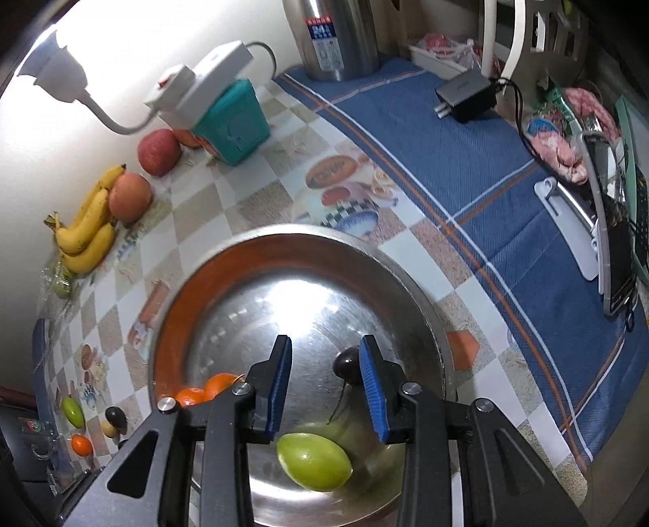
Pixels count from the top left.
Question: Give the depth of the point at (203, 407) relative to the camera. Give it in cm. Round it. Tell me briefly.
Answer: The camera is separated from the point at (203, 407) by 7 centimetres.

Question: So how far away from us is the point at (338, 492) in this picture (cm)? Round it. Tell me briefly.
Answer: Relative to the camera, the point at (338, 492) sits at a depth of 13 centimetres.

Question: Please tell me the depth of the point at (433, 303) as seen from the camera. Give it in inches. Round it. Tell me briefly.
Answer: The distance from the camera to the point at (433, 303) is 6 inches.

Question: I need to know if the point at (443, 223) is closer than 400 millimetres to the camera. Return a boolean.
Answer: true

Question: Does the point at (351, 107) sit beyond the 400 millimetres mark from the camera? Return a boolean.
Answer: false

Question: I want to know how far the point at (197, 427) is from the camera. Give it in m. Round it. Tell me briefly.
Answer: The point at (197, 427) is at a depth of 0.06 metres.

